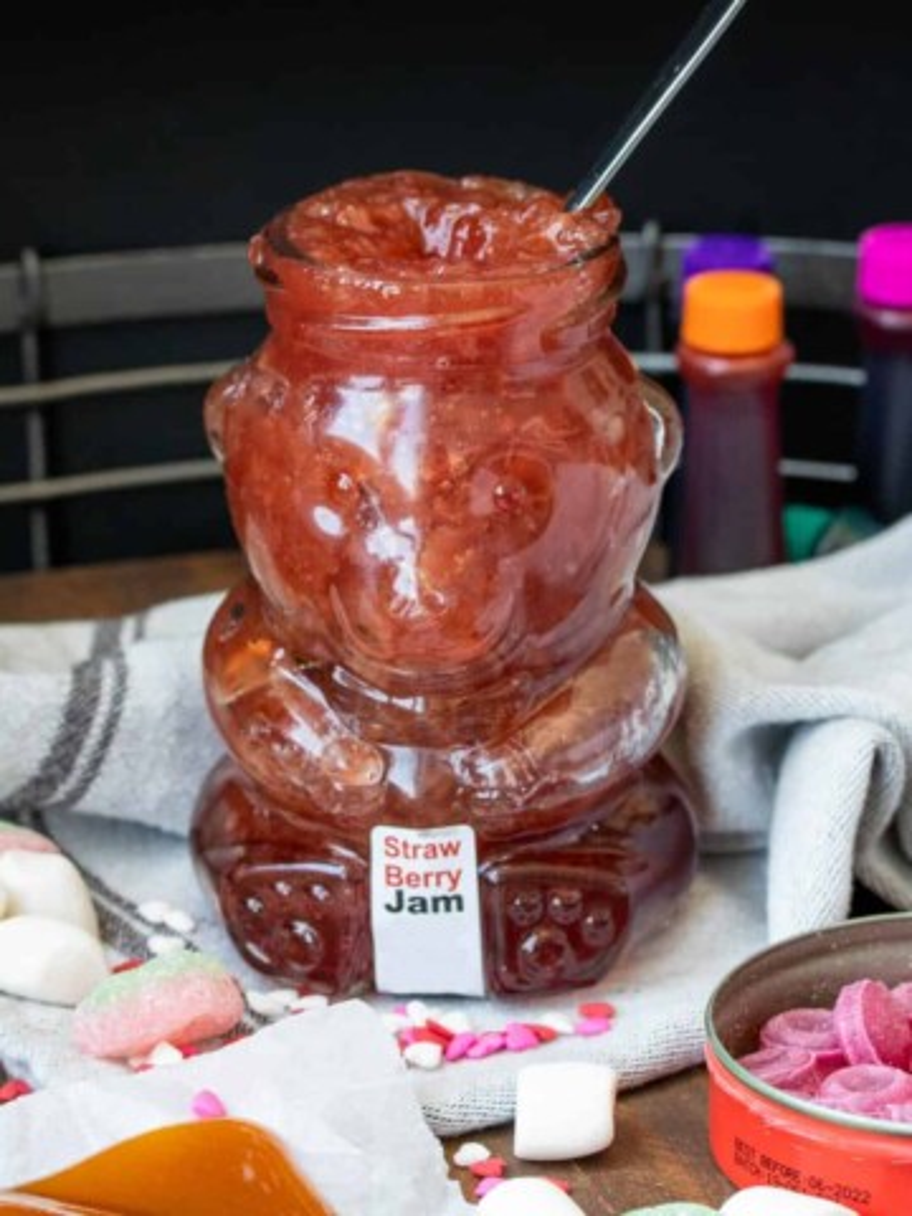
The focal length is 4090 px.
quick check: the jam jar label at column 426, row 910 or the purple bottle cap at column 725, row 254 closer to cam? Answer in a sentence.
Looking at the jam jar label at column 426, row 910 and the purple bottle cap at column 725, row 254, the camera sits closer to the jam jar label.
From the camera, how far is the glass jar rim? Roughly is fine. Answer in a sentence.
The picture puts the glass jar rim at a depth of 57 cm.
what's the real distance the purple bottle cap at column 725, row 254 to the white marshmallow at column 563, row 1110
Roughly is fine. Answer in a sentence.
Measured point to point, the purple bottle cap at column 725, row 254 and the white marshmallow at column 563, row 1110 are 21 cm apart.
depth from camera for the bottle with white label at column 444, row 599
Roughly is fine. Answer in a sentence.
From the lens, the bottle with white label at column 444, row 599 is about 58 cm away.
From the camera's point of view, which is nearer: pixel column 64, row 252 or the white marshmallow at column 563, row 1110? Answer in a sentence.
Of pixel column 64, row 252 and the white marshmallow at column 563, row 1110, the lower depth value goes to the white marshmallow at column 563, row 1110.
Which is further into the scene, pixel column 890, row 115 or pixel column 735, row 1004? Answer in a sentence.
As for pixel column 890, row 115 and pixel column 735, row 1004, the farther away is pixel column 890, row 115.
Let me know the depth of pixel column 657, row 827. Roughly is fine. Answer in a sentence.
The distance from the camera to pixel column 657, row 827 comes out to 62 cm.
